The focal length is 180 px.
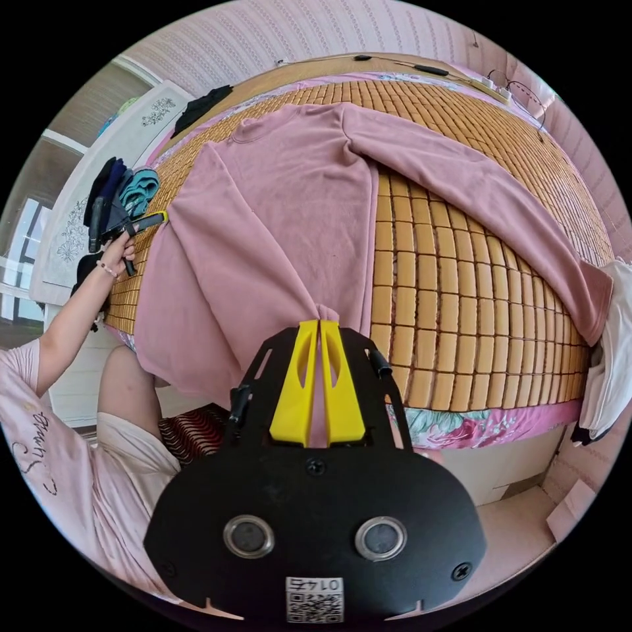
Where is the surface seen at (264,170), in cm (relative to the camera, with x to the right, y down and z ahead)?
(-10.8, -31.9, 30.1)

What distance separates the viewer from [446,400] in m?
0.18

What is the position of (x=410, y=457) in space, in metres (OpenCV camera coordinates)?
(0.030, 0.043, 0.045)

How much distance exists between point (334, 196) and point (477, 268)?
0.23m

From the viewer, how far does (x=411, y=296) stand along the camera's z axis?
0.681ft

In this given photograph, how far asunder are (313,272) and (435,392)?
0.719ft

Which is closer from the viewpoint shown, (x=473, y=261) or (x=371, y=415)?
(x=371, y=415)

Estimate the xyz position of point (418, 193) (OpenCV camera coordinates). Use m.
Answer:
(0.152, -0.192, 0.211)

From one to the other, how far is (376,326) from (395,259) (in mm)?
90

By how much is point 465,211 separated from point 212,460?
1.148 feet

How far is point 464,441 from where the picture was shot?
0.600 feet

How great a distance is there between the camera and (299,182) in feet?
0.88

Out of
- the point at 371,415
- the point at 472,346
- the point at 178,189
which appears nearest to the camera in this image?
the point at 371,415

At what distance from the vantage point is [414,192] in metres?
0.21

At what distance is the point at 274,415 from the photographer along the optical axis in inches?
2.52

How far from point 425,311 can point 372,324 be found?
6.8cm

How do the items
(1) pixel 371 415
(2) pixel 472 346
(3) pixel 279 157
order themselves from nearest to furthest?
(1) pixel 371 415, (2) pixel 472 346, (3) pixel 279 157

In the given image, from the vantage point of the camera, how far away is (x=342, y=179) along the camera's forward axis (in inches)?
9.29

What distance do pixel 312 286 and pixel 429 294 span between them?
149 mm

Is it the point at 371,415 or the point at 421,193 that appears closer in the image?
the point at 371,415

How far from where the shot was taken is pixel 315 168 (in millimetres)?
262

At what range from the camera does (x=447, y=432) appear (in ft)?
0.61
